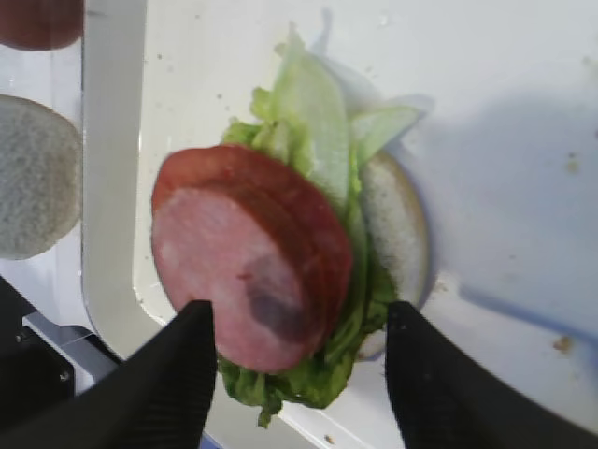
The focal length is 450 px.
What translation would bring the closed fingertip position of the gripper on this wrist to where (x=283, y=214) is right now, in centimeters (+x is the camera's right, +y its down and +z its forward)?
(-0.5, -2.4, 0.6)

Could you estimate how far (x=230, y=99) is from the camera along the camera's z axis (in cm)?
18.4

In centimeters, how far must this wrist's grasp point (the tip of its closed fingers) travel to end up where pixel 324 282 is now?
1.1

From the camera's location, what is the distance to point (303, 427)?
0.663 ft

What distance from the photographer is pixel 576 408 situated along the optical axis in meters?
0.132

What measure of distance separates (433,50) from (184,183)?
8.8 cm

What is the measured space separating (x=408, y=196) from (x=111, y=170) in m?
0.153

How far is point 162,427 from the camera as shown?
81mm

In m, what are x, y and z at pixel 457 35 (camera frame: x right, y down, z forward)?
(0.043, -0.049, 0.128)

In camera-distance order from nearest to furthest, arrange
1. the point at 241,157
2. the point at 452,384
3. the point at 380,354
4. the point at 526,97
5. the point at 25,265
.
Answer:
1. the point at 452,384
2. the point at 526,97
3. the point at 241,157
4. the point at 380,354
5. the point at 25,265

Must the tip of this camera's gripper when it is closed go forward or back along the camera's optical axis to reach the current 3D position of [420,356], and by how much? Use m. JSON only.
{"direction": "back", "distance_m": 0.032}

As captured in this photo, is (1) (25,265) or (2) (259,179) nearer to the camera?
(2) (259,179)

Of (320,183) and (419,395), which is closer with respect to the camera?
(419,395)

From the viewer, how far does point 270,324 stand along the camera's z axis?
132mm

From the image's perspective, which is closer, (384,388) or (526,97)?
(526,97)

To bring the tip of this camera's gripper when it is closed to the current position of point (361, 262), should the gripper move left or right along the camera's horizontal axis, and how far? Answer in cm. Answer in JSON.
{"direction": "right", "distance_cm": 1.9}

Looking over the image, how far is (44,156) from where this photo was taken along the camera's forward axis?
230mm

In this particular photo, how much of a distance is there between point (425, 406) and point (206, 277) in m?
0.077

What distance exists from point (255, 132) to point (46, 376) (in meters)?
0.350

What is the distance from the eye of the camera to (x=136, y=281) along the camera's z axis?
10.09 inches

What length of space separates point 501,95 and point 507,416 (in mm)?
86

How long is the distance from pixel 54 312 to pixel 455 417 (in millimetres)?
335

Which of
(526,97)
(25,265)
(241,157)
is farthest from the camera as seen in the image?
(25,265)

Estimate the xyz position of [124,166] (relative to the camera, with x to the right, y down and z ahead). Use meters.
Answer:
(-0.088, -0.022, 0.227)

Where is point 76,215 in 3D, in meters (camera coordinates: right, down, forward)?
(-0.123, 0.003, 0.251)

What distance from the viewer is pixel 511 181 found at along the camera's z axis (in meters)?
0.128

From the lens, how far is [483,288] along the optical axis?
140 millimetres
